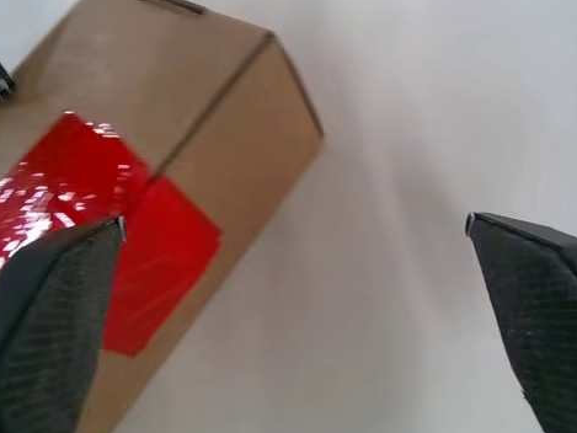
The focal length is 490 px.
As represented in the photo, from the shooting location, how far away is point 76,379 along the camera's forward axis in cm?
7.4

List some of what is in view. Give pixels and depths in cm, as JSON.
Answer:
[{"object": "tape", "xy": [75, 193], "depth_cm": 13.4}]

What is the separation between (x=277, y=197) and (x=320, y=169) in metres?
0.021

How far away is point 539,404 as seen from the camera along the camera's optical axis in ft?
0.260

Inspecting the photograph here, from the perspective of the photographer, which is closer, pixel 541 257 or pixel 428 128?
pixel 541 257

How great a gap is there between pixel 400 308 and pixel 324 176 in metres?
0.058

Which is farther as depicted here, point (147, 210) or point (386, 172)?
point (386, 172)

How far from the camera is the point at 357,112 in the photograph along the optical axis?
191 mm

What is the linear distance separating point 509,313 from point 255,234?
10.6 cm

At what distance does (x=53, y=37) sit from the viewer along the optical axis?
0.561 ft

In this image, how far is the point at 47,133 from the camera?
0.486ft

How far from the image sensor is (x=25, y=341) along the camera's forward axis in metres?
0.060

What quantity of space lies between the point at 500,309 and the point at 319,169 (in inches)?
4.12

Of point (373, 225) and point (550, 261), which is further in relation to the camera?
point (373, 225)

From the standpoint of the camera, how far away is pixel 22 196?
139 mm

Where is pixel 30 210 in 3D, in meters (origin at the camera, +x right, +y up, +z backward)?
(-0.074, 0.002, -0.136)

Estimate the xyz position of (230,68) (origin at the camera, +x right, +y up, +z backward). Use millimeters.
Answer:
(-17, 43, -137)

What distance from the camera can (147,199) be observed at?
12.9 cm
